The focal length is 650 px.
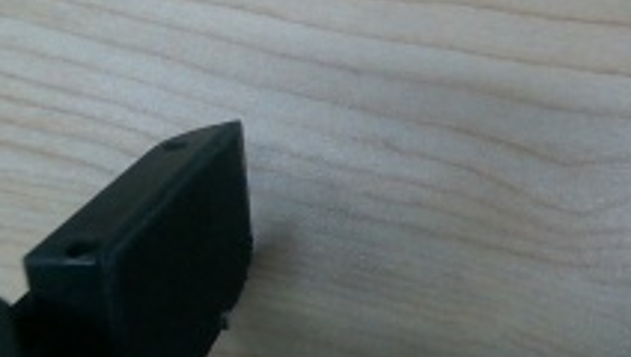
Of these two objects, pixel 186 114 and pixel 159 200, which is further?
pixel 186 114

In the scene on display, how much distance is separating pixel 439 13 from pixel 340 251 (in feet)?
0.175

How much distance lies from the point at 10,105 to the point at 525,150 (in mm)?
105

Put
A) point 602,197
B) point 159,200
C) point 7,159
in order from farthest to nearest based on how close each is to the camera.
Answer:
point 7,159
point 602,197
point 159,200

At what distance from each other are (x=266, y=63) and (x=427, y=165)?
0.131ft

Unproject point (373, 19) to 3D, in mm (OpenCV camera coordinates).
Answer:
(12, -34, 135)

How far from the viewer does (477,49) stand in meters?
0.129

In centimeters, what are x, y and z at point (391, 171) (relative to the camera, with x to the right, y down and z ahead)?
(1.5, -0.1, 12.6)

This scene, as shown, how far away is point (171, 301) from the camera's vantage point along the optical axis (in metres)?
0.078

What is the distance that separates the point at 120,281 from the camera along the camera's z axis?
6.7cm

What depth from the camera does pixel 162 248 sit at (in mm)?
75

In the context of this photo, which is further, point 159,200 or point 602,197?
point 602,197

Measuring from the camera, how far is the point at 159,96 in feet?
0.456

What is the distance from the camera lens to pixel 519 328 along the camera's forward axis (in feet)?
0.377

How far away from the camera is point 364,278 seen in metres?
0.122

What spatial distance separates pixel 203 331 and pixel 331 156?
53 millimetres

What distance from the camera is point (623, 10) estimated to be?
4.90 inches

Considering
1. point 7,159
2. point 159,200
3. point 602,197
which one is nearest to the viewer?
point 159,200

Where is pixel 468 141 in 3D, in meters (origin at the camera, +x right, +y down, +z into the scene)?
(0.030, -0.007, 0.124)

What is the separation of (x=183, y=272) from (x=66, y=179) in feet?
0.221

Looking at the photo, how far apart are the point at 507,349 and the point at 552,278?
15mm

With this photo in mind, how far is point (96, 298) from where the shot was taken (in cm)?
6.7

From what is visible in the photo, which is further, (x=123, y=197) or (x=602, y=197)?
(x=602, y=197)
